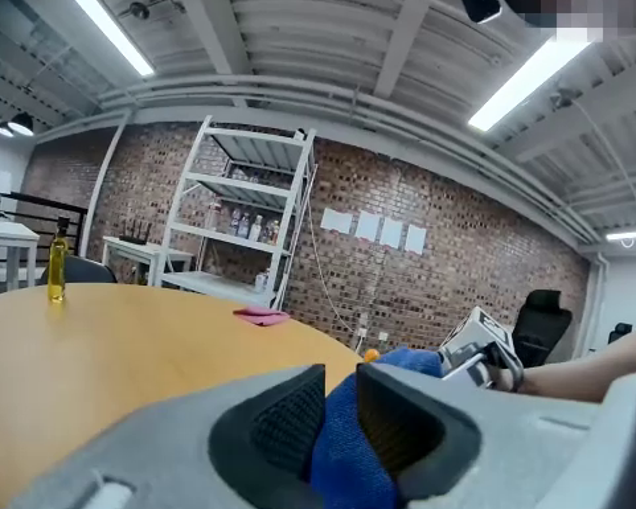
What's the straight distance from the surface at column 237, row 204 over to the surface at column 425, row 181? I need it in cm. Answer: approx 211.4 cm
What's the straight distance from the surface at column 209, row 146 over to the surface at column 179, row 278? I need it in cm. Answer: approx 162.1 cm
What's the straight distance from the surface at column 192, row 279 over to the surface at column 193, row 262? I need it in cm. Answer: approx 60.3 cm
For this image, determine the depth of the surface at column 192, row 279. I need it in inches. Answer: Depth: 60.7 in.
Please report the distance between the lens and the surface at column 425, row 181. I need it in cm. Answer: That's 207.1 cm.
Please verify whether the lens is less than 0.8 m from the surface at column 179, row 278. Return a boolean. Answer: false
